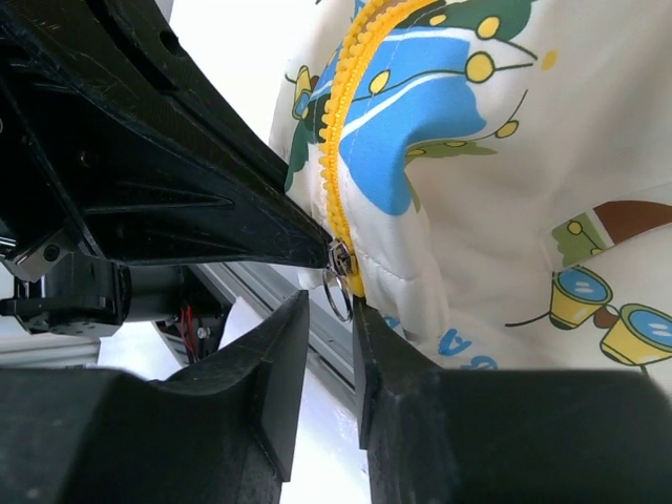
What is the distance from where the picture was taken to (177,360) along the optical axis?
1.507 ft

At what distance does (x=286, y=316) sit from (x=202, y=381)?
0.161 ft

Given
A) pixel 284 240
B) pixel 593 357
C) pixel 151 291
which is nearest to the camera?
pixel 284 240

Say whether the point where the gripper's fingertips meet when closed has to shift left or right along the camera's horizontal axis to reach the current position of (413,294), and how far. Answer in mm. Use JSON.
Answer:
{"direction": "right", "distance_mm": 25}

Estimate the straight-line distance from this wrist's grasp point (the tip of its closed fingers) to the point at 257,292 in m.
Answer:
0.22

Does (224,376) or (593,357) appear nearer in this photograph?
(224,376)

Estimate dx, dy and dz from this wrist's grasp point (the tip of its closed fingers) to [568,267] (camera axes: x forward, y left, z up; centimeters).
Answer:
(1.2, -9.3, 1.2)

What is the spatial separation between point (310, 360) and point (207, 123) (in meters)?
0.21

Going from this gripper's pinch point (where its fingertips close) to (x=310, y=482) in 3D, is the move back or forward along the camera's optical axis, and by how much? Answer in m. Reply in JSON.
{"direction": "forward", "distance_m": 0.138}

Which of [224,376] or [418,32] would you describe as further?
[418,32]

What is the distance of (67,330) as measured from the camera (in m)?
0.34

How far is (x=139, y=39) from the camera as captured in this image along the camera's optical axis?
0.397ft

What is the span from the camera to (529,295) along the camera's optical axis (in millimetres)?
167

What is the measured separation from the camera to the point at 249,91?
39.0 centimetres

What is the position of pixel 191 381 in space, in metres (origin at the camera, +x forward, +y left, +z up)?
(0.069, 0.026, -0.022)

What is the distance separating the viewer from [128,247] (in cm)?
14.9

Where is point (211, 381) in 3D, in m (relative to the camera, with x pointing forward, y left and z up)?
(0.071, 0.023, -0.023)

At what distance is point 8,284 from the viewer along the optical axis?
322 millimetres

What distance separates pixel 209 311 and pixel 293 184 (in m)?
0.31

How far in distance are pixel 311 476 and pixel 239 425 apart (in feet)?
0.82

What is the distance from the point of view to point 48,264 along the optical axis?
0.458ft

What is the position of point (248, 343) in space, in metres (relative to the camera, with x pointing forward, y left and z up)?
(0.094, 0.022, -0.022)

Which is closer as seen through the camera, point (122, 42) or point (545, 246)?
point (122, 42)

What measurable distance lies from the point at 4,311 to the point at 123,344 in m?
0.31

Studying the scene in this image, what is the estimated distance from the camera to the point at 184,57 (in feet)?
0.44

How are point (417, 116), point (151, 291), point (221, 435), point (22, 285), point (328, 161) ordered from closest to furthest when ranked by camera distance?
1. point (221, 435)
2. point (417, 116)
3. point (328, 161)
4. point (22, 285)
5. point (151, 291)

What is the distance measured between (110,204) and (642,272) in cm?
18.8
